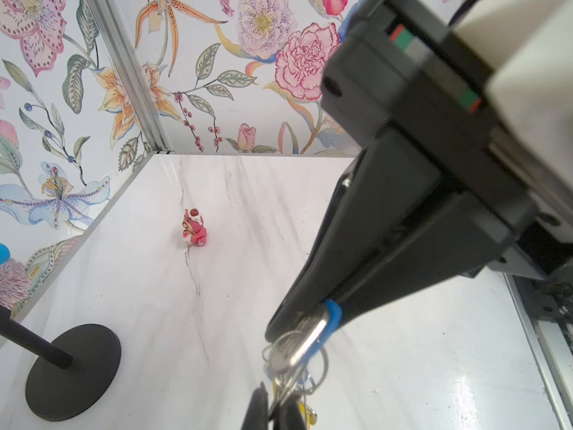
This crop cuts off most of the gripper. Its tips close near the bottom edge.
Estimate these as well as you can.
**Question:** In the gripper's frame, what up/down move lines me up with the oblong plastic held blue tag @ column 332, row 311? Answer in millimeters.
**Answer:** up by 30 millimeters

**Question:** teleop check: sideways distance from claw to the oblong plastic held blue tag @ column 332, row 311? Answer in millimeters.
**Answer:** right by 20 millimeters

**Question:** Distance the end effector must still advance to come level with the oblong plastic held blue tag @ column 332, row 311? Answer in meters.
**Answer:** 0.009 meters

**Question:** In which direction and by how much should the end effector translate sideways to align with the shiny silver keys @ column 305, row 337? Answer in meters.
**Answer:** right by 0.011 meters

